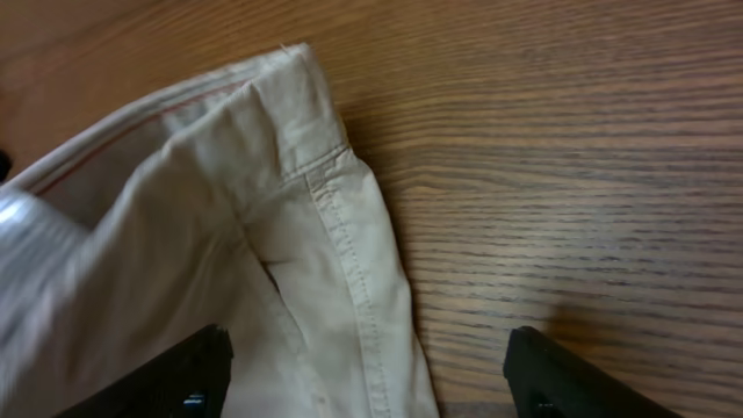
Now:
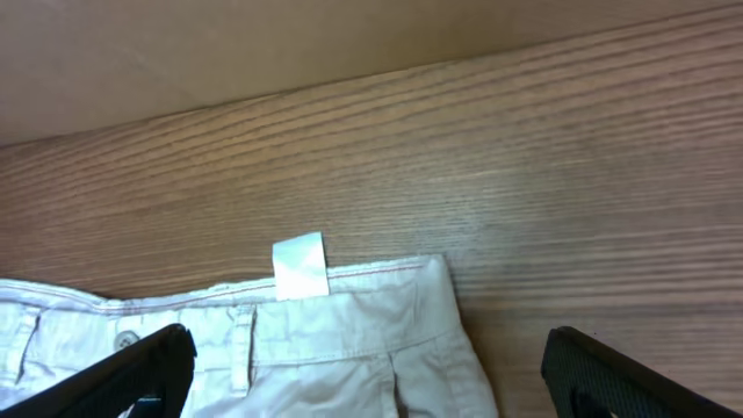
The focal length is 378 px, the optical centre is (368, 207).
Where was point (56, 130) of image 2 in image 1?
out of view
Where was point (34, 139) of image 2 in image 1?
out of view
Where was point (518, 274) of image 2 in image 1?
out of view
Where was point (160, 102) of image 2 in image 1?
out of view
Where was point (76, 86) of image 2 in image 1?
out of view
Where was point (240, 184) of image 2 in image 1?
out of view
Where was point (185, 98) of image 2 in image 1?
out of view
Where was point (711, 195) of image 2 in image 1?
out of view
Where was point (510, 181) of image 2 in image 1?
out of view
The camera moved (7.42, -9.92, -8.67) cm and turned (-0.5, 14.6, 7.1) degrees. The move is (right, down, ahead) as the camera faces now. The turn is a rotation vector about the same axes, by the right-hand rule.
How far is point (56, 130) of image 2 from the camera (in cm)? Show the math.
Same point in image 1: out of view, so can't triangulate
Depth ≈ 30.8 cm
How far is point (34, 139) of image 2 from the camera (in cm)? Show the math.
Same point in image 1: out of view, so can't triangulate
Depth ≈ 32.6 cm
